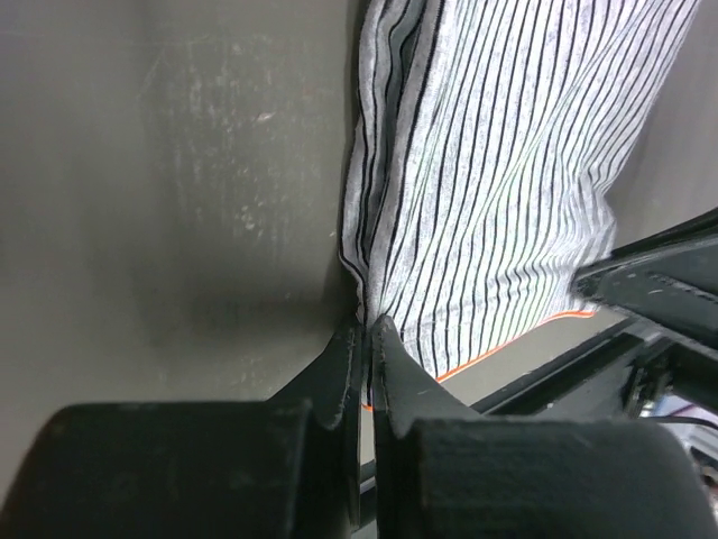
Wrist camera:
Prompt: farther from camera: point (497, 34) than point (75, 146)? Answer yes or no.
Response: yes

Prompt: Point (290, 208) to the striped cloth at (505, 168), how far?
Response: Straight-line distance, point (290, 208) to the striped cloth at (505, 168): 9 cm.

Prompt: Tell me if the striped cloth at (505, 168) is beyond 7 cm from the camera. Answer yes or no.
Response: yes

